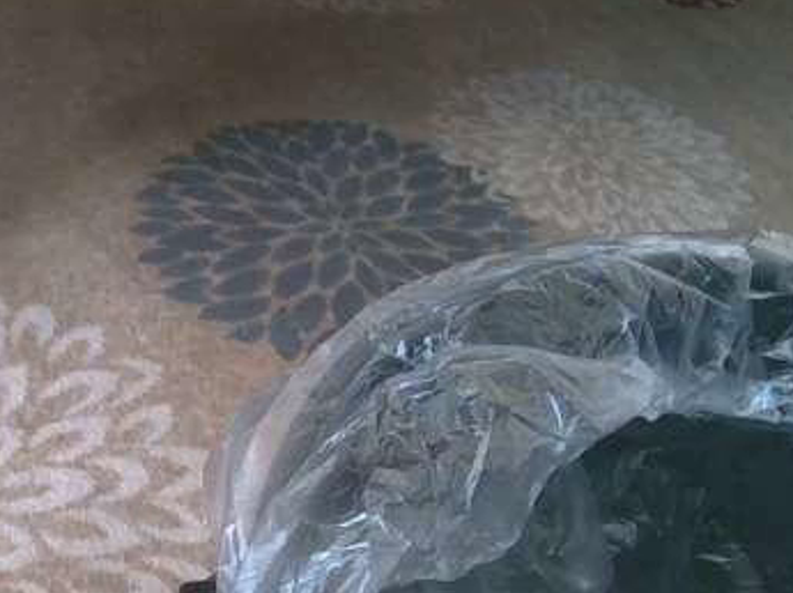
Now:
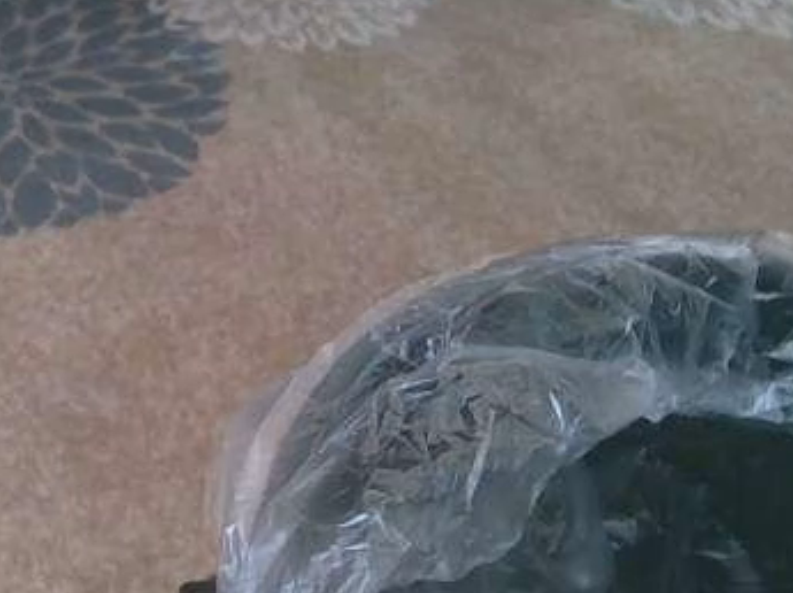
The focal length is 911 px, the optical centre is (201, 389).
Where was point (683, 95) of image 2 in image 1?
out of view
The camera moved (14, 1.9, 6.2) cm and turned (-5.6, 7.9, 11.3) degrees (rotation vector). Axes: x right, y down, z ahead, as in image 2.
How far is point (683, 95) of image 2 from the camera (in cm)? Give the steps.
In image 1: out of view, so can't triangulate
Depth by eye: about 81.6 cm
